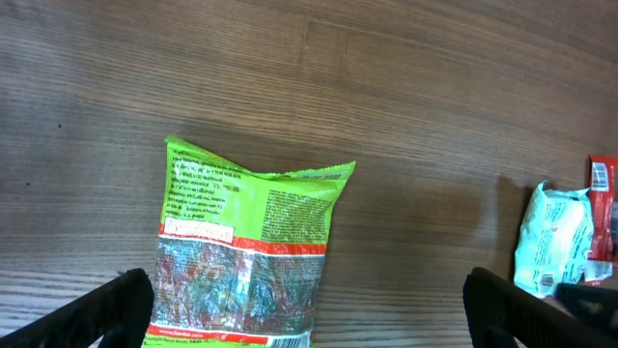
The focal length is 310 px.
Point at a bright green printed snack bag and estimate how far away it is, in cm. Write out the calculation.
Location: (251, 251)
Edge pixels: (158, 242), (324, 260)
Apparent size = sqrt((324 - 158)^2 + (260 - 242)^2) = 167 px
Real size: about 12.7 cm
Depth = focal length * real size / apparent size = 310 * 12.7 / 167 = 23.6 cm
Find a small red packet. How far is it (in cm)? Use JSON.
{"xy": [603, 192], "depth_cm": 36.2}
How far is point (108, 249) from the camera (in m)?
0.231
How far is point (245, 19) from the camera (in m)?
0.248
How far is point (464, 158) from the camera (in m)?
0.313
